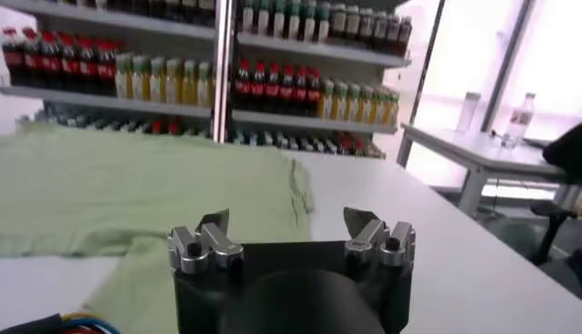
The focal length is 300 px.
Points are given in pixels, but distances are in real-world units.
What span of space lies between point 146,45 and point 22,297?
3.313ft

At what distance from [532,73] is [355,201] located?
2672mm

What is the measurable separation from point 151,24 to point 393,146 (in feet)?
5.869

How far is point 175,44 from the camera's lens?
1.060m

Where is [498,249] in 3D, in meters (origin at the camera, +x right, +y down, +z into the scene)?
(0.300, 0.116, 0.439)

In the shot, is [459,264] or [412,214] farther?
[412,214]

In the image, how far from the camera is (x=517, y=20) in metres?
2.191

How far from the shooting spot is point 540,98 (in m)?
2.473

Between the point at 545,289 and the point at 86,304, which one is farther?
the point at 545,289

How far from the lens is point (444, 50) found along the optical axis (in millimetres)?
2196

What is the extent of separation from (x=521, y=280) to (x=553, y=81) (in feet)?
9.348

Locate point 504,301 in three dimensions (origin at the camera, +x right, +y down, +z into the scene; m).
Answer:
(0.240, 0.150, 0.342)

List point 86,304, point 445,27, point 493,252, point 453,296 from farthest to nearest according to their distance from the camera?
point 445,27 → point 493,252 → point 453,296 → point 86,304

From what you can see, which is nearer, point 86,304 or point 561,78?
point 86,304

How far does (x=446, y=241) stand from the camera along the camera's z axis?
436 mm

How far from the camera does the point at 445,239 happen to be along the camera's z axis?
17.34 inches

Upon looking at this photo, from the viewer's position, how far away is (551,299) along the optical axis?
35.5cm

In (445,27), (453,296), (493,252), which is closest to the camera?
(453,296)

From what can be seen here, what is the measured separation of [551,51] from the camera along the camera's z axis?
2296mm

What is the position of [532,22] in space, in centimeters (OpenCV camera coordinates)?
(174.0, -108.5, 218.7)

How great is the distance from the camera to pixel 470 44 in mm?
2212

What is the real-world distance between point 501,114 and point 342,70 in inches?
77.06

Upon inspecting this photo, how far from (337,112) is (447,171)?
192.0 centimetres
